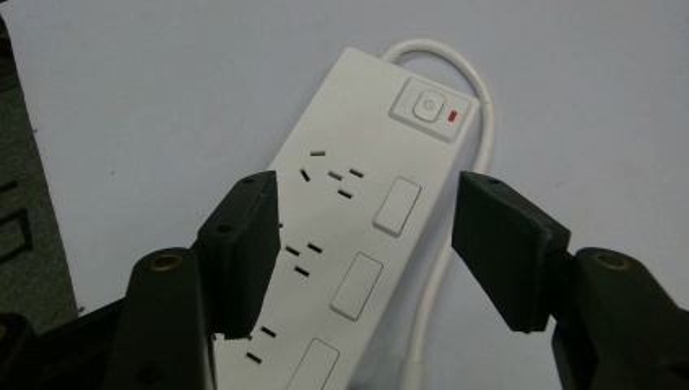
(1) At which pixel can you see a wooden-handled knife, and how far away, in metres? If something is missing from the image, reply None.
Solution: None
(2) Which is the more faraway one, the white power strip seen at 358,212 or point 509,91? If something is missing from the image, reply None.
Solution: Point 509,91.
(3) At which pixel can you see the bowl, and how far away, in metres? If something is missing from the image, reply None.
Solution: None
